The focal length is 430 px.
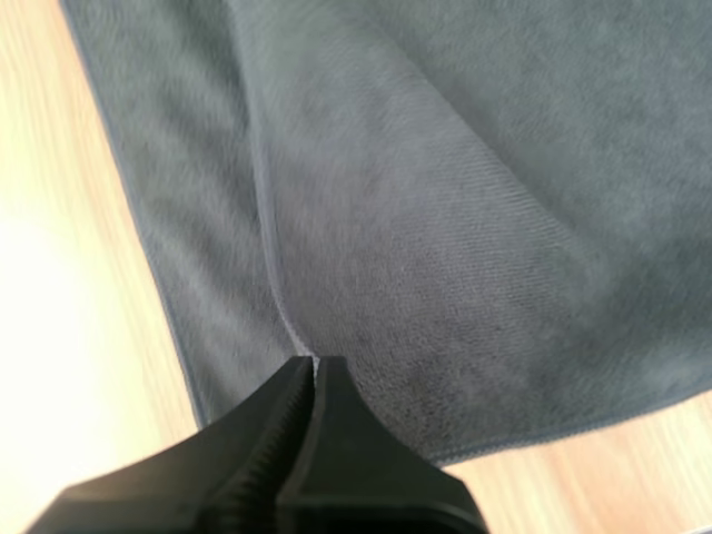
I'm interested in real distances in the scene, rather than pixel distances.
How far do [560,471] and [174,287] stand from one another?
0.203 metres

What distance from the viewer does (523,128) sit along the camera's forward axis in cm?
19.8

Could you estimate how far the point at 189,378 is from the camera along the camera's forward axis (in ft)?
0.663

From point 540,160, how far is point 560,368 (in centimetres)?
9.7

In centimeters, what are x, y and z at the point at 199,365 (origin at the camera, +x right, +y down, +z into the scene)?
(-7.7, 4.7, 20.2)

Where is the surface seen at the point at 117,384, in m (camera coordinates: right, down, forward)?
(-0.117, 0.057, 0.204)

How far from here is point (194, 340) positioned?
0.202 m

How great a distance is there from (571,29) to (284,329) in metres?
0.192

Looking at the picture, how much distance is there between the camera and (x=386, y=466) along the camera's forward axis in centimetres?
6.1

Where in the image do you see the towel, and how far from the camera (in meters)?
(446, 221), 0.200 meters

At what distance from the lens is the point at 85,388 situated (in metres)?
0.204

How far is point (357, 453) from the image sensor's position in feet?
0.216

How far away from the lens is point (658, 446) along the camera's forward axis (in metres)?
0.204

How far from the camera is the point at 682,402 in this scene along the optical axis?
203 mm

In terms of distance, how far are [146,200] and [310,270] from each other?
84mm
